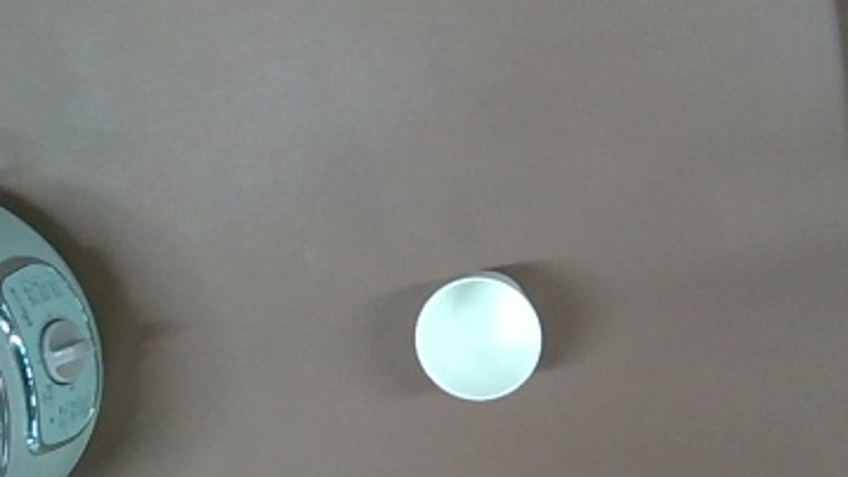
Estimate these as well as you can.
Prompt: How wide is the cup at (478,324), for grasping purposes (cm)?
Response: Side to side, the width of the cup at (478,324) is about 7.7cm.

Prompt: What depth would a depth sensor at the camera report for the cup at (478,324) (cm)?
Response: In this image, the depth of the cup at (478,324) is roughly 57.8cm.

